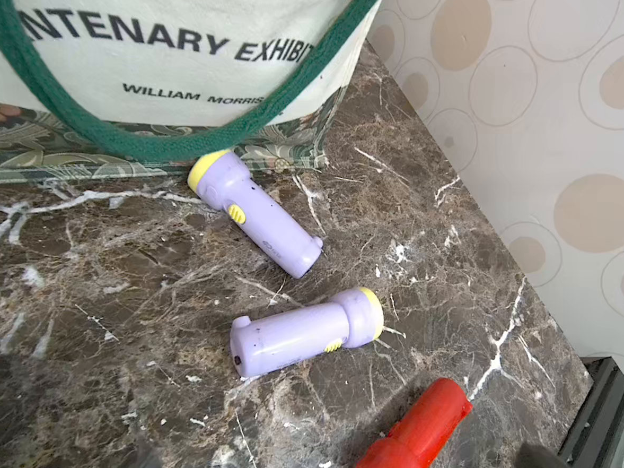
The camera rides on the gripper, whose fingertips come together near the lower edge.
left or right to line up w/ the green handle located at column 47, row 89? Answer in JSON.
Answer:
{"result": "left"}
How far away along the pointing direction is the green handle located at column 47, row 89 from the gripper fingertips? In centimetres, please. Answer in JSON.
Answer:
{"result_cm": 9}
Along the gripper's forward direction, how far do the fingertips have left to the lilac flashlight located at column 280, row 339? In centimetres, please. Answer in JSON.
Answer:
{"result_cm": 14}
The gripper needs to line up with the lilac flashlight located at column 280, row 339; what side-to-side move does that take? In centimetres, please. Answer in JSON. Count left as positive.
Answer:
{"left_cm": 4}
